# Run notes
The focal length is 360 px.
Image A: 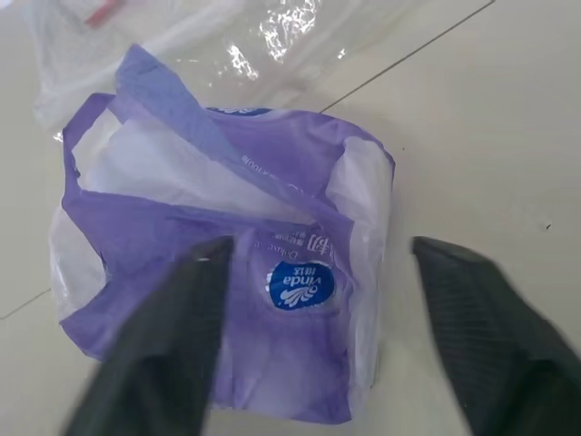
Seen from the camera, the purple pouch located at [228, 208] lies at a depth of 5.0 inches.
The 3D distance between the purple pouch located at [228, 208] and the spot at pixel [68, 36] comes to 10.4 inches.
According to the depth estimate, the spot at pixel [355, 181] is 4.6 inches from the camera.
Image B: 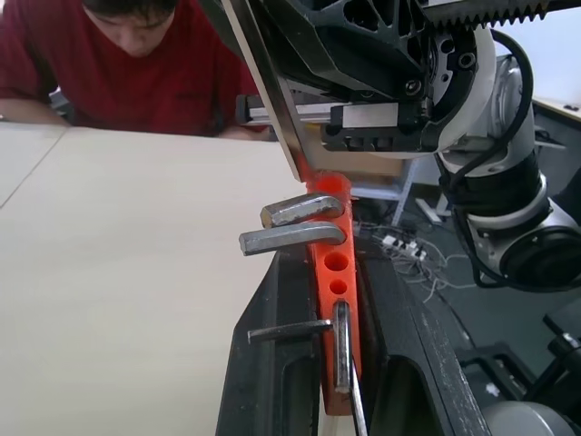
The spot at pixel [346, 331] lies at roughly 2.5 inches from the camera.
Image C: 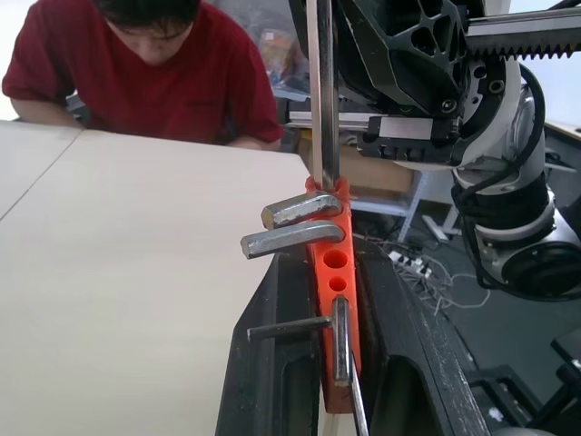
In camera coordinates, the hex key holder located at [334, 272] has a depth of 2.7 inches.
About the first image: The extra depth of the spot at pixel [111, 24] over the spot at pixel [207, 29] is 1.7 inches.
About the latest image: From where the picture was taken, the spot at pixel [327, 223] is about 2.8 inches away.
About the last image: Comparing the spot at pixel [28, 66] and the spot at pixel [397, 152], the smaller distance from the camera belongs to the spot at pixel [397, 152].
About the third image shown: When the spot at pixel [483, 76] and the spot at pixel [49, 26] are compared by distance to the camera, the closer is the spot at pixel [483, 76].
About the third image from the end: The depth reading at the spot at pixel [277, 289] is 4.8 inches.
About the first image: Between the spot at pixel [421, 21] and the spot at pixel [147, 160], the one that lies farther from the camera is the spot at pixel [421, 21].
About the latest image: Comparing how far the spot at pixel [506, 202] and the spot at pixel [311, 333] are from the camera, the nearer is the spot at pixel [311, 333].
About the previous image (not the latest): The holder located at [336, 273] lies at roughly 2.7 inches from the camera.
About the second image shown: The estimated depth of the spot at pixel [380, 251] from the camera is 3.2 inches.
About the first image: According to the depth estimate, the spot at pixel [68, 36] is 11.2 inches from the camera.
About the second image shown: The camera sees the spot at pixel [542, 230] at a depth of 10.0 inches.
